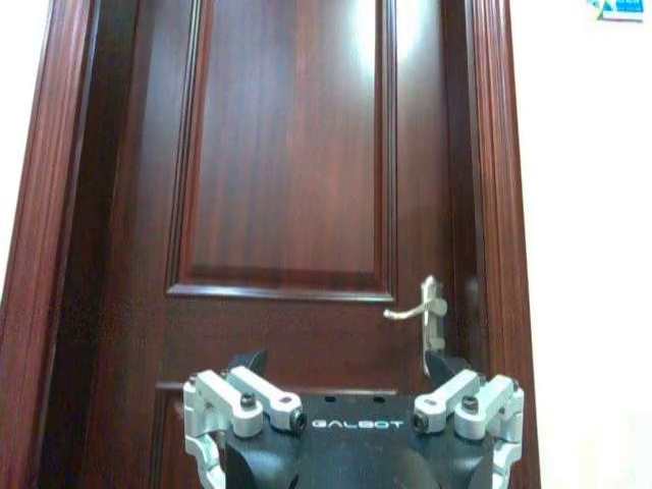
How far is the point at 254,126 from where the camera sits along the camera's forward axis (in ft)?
2.258

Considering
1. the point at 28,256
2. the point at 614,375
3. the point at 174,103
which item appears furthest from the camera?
the point at 174,103

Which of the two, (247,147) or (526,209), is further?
(247,147)

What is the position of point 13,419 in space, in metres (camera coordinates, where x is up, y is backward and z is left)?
(-0.188, -0.480, 0.465)

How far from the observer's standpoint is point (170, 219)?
64.6 cm

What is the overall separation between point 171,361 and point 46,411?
0.590ft

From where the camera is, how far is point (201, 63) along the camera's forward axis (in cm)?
70.0

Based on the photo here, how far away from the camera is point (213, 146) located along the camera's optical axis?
0.675 metres

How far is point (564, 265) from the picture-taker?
57.7 cm

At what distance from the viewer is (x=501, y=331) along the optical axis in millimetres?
545

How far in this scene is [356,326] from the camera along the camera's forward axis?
25.25 inches

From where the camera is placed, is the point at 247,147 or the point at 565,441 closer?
the point at 565,441

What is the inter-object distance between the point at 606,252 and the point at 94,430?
94.6cm

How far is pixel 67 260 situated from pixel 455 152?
0.722m

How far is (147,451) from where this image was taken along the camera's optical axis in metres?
0.588

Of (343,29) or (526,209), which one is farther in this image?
(343,29)

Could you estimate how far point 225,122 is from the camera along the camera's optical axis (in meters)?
0.685

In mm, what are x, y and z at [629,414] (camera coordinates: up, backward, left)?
(-208, -548, -499)

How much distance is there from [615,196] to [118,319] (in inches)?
36.85

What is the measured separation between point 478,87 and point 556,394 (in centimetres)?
43.1

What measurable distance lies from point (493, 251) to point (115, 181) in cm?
71.1

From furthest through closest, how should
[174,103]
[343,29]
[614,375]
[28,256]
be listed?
[343,29], [174,103], [614,375], [28,256]

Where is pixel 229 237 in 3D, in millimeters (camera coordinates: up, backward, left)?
(16, -650, 200)
